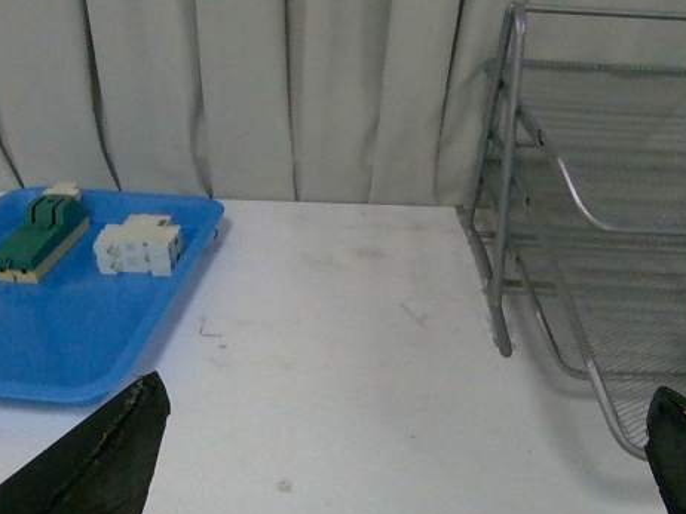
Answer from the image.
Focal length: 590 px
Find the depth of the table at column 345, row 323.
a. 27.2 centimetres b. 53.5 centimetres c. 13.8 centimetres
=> b. 53.5 centimetres
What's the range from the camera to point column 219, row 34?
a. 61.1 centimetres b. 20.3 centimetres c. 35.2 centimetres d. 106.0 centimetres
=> a. 61.1 centimetres
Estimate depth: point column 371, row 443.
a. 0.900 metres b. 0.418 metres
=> b. 0.418 metres
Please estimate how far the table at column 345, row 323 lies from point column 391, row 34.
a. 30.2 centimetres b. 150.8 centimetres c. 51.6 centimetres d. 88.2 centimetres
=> a. 30.2 centimetres
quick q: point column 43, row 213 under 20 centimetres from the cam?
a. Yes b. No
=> b. No
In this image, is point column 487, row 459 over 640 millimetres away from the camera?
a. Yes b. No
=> b. No
